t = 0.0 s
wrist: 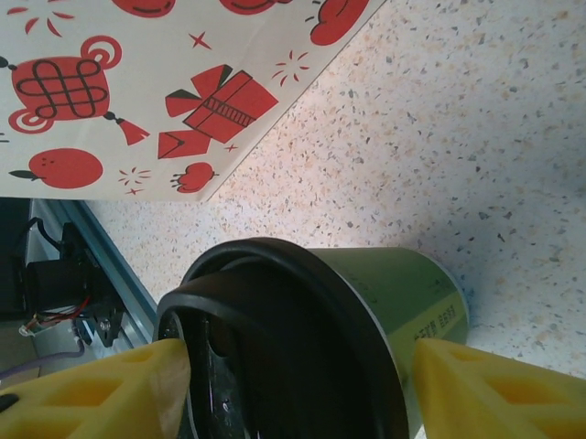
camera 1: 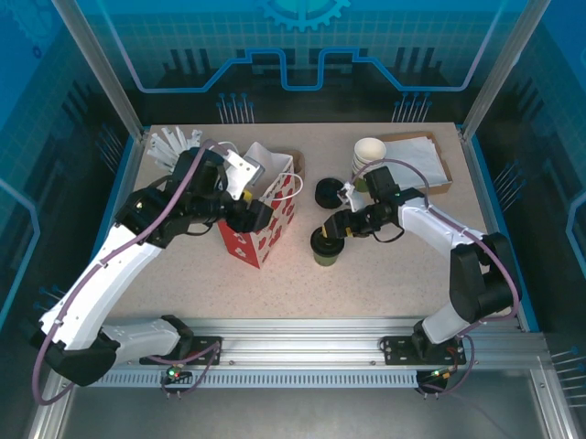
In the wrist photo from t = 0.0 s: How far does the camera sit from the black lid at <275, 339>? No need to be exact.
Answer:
I'd estimate 76 mm.
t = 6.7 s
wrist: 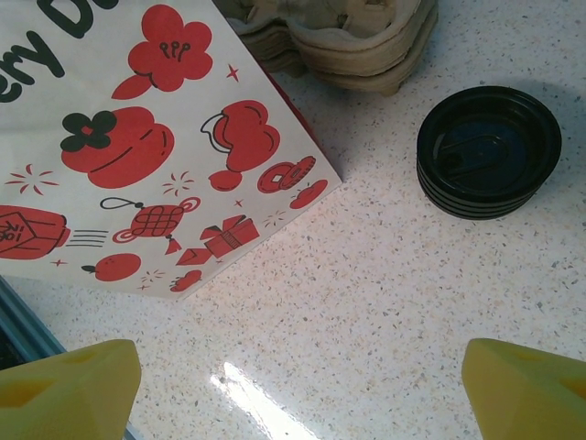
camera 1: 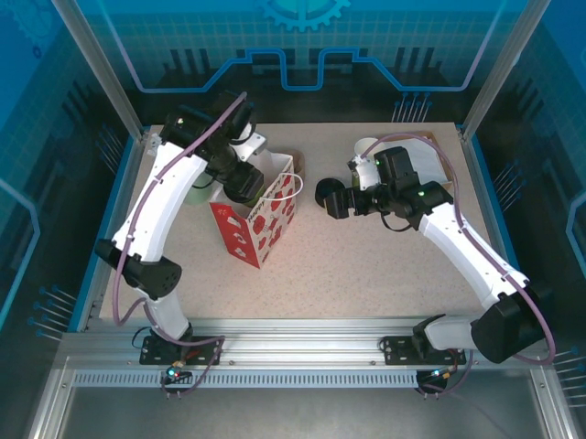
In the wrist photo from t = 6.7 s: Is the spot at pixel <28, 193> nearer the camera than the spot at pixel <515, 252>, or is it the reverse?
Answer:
Pretty sure it's the spot at pixel <28, 193>.
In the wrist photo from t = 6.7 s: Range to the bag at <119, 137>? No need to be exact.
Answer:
194 mm or so.
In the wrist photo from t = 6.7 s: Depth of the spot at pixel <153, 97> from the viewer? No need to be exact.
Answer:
About 183 mm from the camera.
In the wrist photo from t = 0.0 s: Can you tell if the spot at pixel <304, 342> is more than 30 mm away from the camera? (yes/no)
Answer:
Yes
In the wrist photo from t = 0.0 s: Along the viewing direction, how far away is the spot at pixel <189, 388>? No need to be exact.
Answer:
Roughly 107 mm from the viewpoint.
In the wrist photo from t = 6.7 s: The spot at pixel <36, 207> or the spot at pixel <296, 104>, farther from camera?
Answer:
The spot at pixel <296, 104> is further away.
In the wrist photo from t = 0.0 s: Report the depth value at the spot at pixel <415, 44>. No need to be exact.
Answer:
The depth is 177 mm.
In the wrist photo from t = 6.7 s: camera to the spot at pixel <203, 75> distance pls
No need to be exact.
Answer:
It's 185 mm away.
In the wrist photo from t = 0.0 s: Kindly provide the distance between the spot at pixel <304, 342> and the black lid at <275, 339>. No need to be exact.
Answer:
Somewhere around 7 mm.
